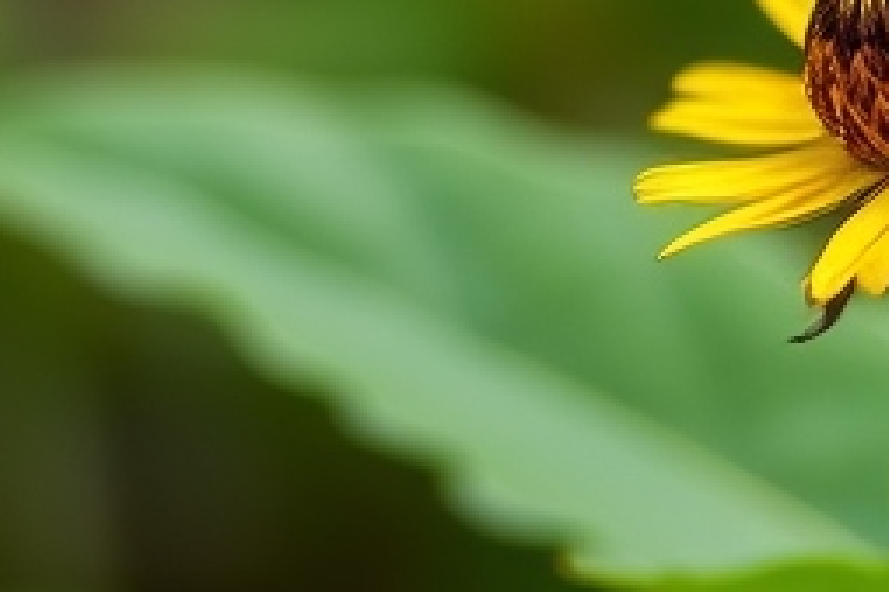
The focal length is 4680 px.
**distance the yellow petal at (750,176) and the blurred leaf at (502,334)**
86 mm

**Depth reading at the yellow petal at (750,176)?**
254 mm

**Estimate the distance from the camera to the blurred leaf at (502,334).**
338 mm

